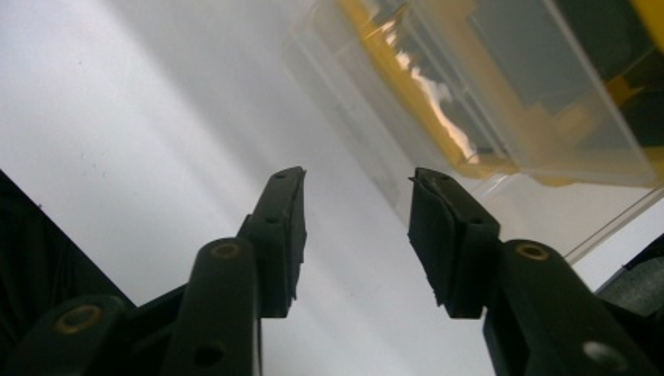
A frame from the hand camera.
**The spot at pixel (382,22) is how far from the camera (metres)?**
0.275

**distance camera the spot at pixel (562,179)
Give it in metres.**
0.177

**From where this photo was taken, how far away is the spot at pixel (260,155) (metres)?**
0.296

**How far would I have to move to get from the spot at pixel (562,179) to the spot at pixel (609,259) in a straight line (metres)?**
0.241

